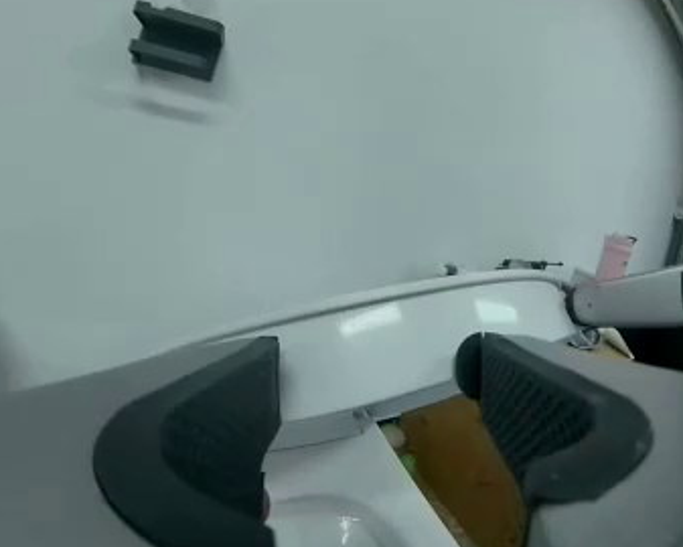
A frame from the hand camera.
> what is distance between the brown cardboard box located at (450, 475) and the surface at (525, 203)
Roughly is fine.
about 92 cm
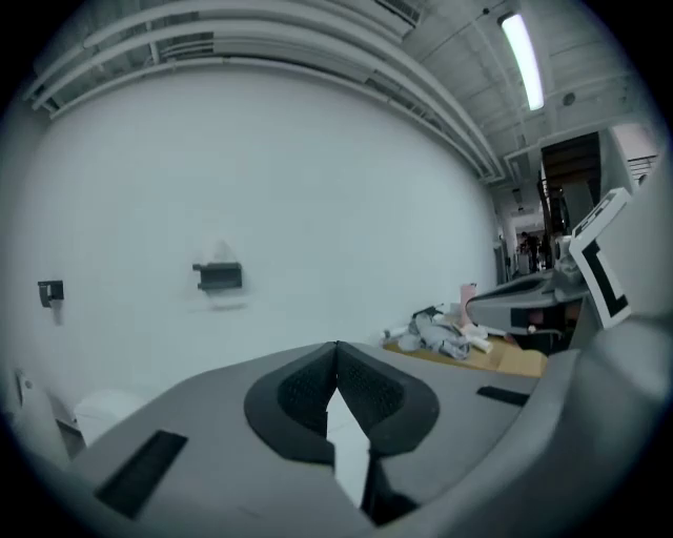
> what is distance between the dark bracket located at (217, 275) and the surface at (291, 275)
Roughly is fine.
about 32 cm
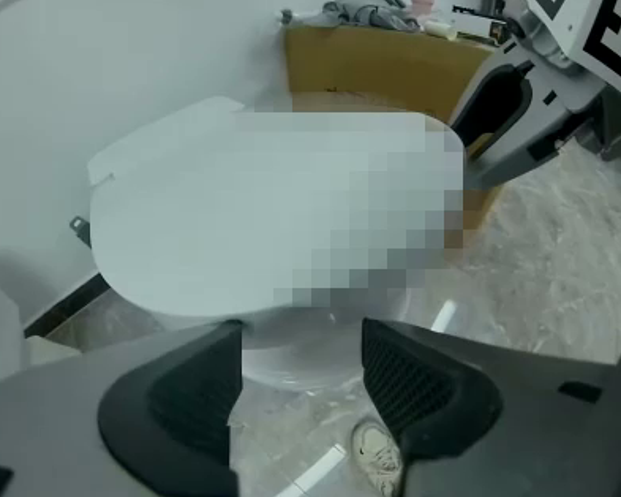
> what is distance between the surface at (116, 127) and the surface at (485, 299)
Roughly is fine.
about 127 cm
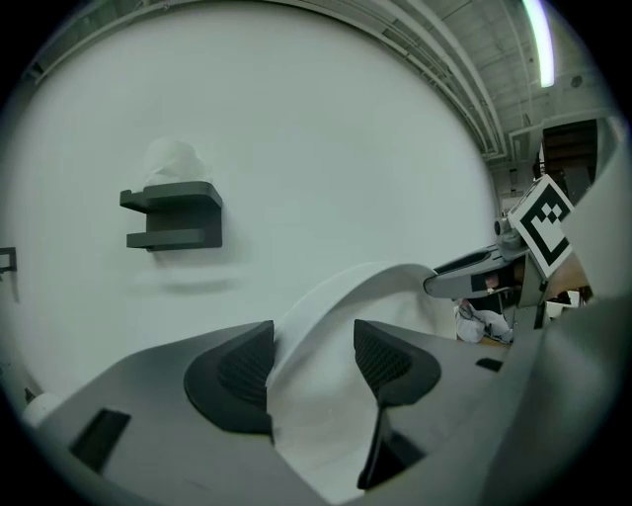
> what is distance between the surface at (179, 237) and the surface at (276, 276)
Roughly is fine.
about 20 cm
